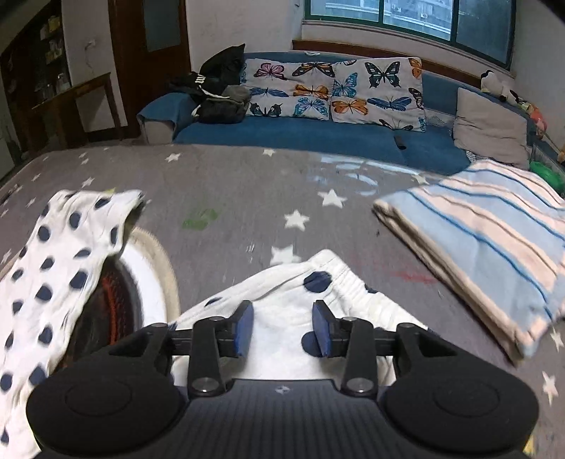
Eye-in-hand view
Prompt: is the camera less than 0.5 m away from point (250, 122)
Response: No

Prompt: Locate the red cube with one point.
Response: I don't see the red cube anywhere in the frame.

Prompt: Looking at this photo, what's the depth of the blue sofa near (318, 134) (m)?
Response: 1.171 m

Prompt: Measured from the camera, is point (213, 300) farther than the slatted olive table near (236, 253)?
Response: I can't spot any slatted olive table.

Prompt: Any idea how far point (309, 447) is from point (462, 182) (m)?
Response: 0.305 m

